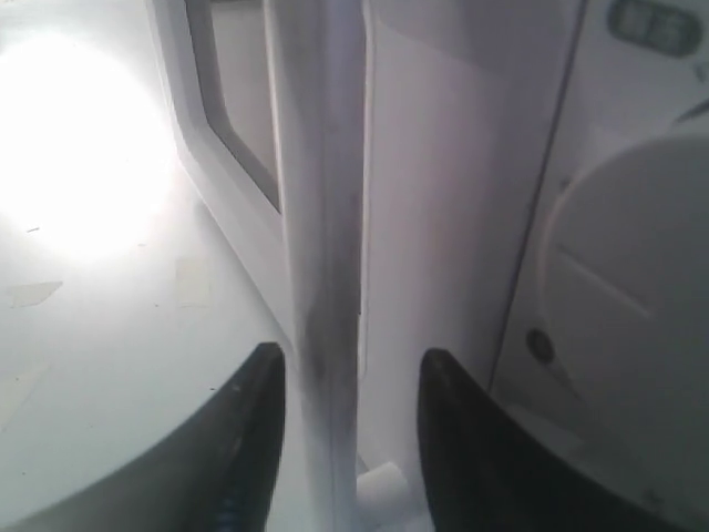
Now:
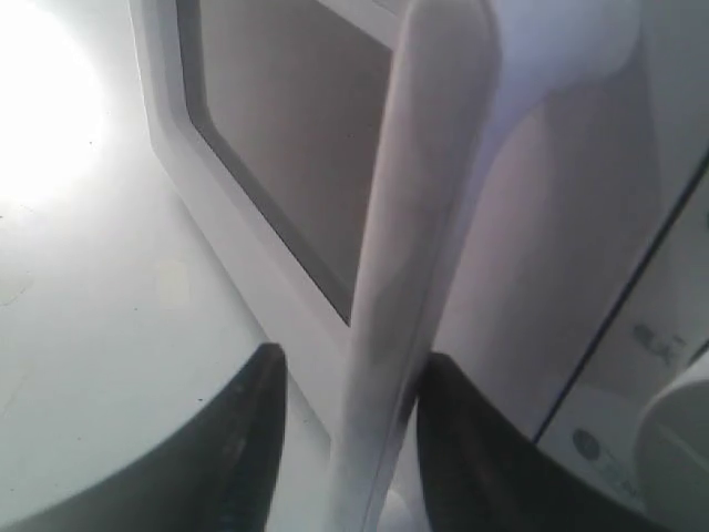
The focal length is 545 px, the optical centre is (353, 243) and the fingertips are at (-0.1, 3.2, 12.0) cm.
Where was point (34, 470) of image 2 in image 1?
[45, 460]
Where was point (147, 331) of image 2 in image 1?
[165, 326]
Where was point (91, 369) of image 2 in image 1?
[109, 363]
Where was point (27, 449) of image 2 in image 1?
[40, 439]
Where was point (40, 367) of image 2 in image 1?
[61, 362]
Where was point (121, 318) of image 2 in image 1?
[142, 314]
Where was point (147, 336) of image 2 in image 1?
[165, 330]
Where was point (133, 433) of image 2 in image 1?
[142, 424]
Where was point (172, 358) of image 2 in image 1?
[186, 350]
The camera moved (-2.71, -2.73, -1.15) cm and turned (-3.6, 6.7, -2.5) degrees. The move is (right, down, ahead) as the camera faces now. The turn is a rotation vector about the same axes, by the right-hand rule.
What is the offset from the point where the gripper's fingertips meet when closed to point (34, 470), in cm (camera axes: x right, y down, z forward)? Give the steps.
In image 1: (45, 460)
Lens distortion: small
Without the rotation = (45, 460) rotated by (3.6, -6.7, 2.5) degrees = (-46, 421)
Parallax in x = -46 - 34 = -80 px
Pixels from centre = -46 - 353 = -399 px
Depth = (focal length × move right - pixels from centre × move ahead) / parallax = (545 × (-2.71) - (-399) × (-1.15)) / (-80) = (-1476.95 - 458.85) / (-80) = -1935.8 / (-80) = 24.2 cm
Right of the camera ≈ -14.0 cm
Down from the camera ≈ 10.0 cm
From the fingertips = (right, down, depth) - fingertips = (-14.0, 10.0, 24.2) - (-0.1, 3.2, 12.0) = (-13.9, 6.8, 12.2) cm
Between the fingers? no
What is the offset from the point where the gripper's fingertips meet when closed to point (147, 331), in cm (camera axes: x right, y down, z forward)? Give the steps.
In image 1: (165, 326)
Lens distortion: small
Without the rotation = (165, 326) rotated by (3.6, -6.7, 2.5) degrees = (89, 284)
Parallax in x = 89 - 147 = -58 px
Pixels from centre = 89 - 353 = -264 px
Depth = (focal length × move right - pixels from centre × move ahead) / parallax = (545 × (-2.71) - (-264) × (-1.15)) / (-58) = (-1476.95 - 303.6) / (-58) = -1780.55 / (-58) = 30.7 cm
Right of the camera = (x - centre x) × depth / focal length = (147 - 353) × 30.7 / 545 = -11.6 cm
Down from the camera = (y - centre y) × depth / focal length = (331 - 243) × 30.7 / 545 = 5.0 cm
From the fingertips = (right, down, depth) - fingertips = (-11.6, 5.0, 30.7) - (-0.1, 3.2, 12.0) = (-11.5, 1.8, 18.7) cm
Between the fingers? no
